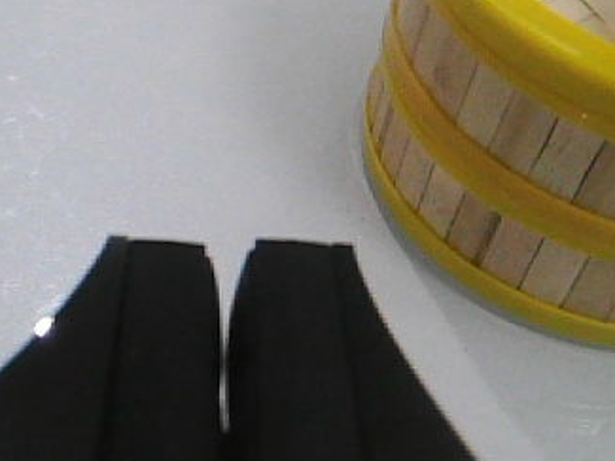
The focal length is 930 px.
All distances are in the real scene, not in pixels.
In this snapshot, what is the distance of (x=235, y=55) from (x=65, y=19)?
98 mm

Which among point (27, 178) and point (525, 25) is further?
point (27, 178)

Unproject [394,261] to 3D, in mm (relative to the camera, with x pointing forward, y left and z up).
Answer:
(431, -39, -14)

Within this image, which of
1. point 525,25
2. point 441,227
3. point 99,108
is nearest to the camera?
point 525,25

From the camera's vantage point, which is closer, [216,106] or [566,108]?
[566,108]

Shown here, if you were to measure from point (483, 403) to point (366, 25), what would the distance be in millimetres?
233

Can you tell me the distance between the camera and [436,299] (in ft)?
1.386

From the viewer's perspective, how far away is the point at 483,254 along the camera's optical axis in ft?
1.339

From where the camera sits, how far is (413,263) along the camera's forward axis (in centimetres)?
43.2

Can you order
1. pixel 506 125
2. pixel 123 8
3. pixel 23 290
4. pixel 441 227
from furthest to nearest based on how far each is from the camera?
1. pixel 123 8
2. pixel 441 227
3. pixel 23 290
4. pixel 506 125

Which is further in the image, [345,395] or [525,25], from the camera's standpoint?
[525,25]

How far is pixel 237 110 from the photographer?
475 millimetres

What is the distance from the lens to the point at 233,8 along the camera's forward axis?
52.5cm

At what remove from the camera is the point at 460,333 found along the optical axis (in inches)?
16.28

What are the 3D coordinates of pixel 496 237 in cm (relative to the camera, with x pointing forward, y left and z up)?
(39.7, -7.8, -0.2)

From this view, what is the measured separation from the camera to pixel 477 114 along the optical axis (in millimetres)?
365

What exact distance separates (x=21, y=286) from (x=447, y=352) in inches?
7.14

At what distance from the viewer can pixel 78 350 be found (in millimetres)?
90

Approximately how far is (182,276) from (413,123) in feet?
1.008

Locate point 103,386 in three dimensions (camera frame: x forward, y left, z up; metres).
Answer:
(0.085, 0.018, -0.014)

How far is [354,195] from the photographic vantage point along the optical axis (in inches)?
17.79

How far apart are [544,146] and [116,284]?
0.273 meters
